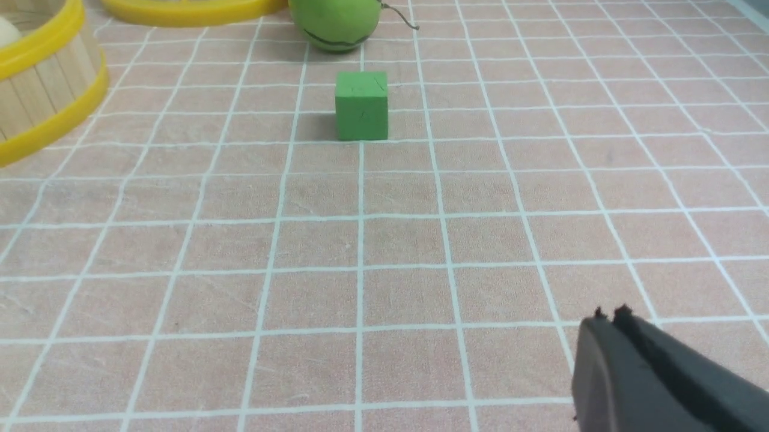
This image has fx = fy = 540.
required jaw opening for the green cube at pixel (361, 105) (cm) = 3.6
